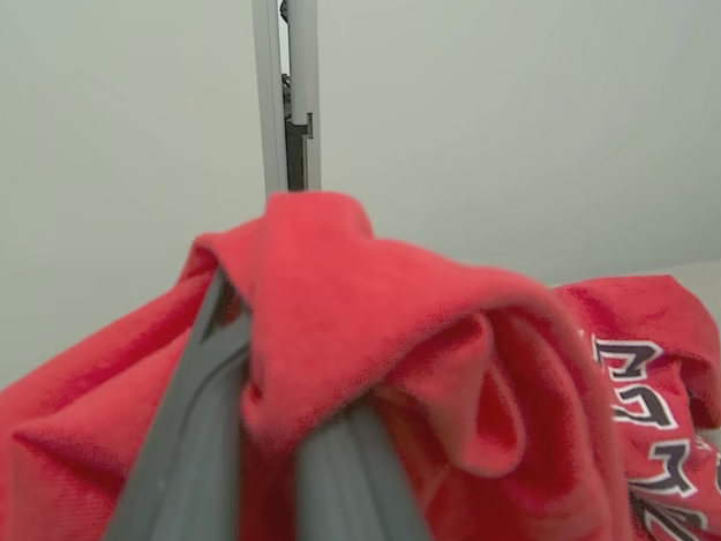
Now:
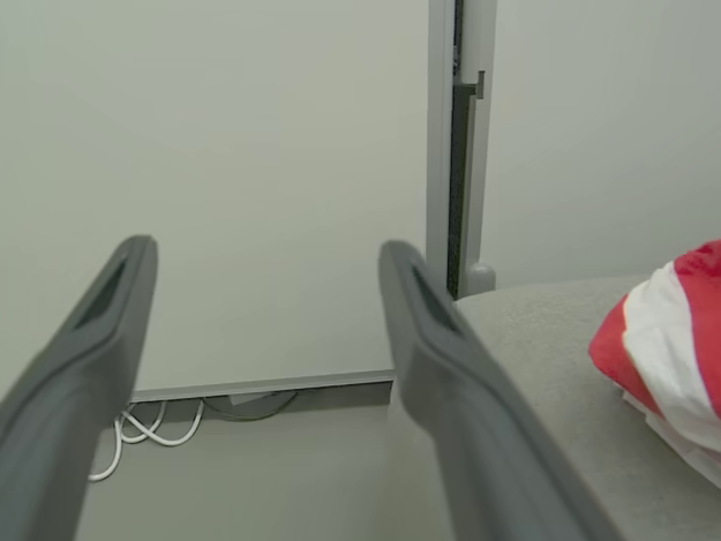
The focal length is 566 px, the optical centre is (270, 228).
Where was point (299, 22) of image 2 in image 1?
[128, 66]
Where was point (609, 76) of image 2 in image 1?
[424, 112]
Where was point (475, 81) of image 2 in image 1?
[305, 122]
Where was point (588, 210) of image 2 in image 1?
[418, 234]
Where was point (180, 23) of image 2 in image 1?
[2, 68]
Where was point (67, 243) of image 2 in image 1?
out of view
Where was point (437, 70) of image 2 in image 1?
[269, 111]
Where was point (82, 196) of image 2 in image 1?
out of view
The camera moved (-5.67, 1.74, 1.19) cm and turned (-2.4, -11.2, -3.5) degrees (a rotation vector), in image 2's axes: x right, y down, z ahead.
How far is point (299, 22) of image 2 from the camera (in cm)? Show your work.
In image 1: (128, 66)
Lens distortion: small
With the camera's turn undone = (128, 66) rotated by (2.4, 11.2, 3.5) degrees = (251, 40)
Disparity in x = 251 - 299 = -48 px
Pixels from centre = 251 - 270 = -19 px
Depth = (focal length * move right - pixels from centre * move ahead) / disparity = (566 * (-5.67) - (-19) * 1.19) / (-48) = (-3209.22 - (-22.61)) / (-48) = -3186.61 / (-48) = 66.4 cm
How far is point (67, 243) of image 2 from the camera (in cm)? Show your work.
In image 1: out of view, so can't triangulate
Estimated depth ≈ 75.7 cm
